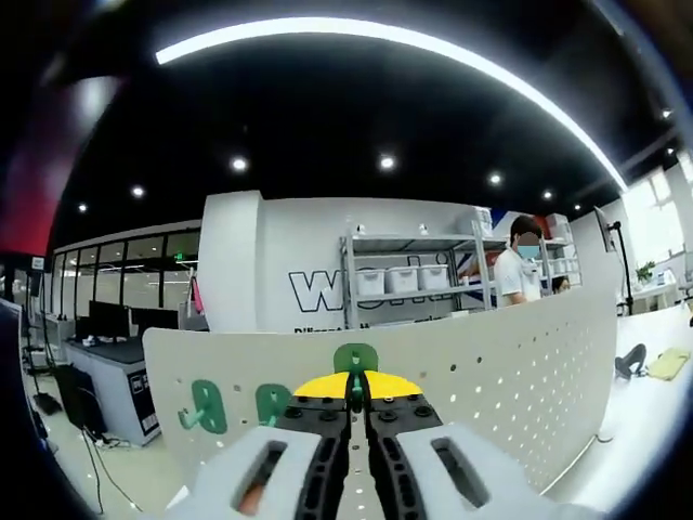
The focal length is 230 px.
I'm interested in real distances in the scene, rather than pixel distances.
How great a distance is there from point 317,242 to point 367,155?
3.936 feet

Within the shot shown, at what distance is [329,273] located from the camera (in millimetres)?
2633

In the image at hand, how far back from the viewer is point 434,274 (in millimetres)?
2173

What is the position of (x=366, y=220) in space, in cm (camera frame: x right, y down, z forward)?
(17.6, -56.1, 284.8)

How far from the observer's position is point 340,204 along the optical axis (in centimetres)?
284.3

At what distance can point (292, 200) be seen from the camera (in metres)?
2.757

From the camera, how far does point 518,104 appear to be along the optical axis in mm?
1558

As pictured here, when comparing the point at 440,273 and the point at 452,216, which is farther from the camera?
the point at 452,216

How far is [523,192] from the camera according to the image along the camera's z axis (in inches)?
122.70

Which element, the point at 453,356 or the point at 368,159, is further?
the point at 368,159

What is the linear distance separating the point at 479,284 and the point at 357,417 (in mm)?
2540

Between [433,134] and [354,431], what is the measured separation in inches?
109.47

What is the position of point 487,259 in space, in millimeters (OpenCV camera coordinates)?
(1956, -80, 2902)

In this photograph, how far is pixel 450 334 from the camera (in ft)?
0.499

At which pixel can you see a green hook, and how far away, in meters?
(355, 359), 0.122 meters

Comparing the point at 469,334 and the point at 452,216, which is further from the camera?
the point at 452,216

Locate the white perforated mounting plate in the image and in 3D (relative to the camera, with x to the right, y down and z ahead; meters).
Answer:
(509, 368), at (0.139, 0.092, 0.153)

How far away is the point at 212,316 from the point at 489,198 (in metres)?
4.383

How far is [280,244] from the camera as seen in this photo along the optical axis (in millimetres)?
2614
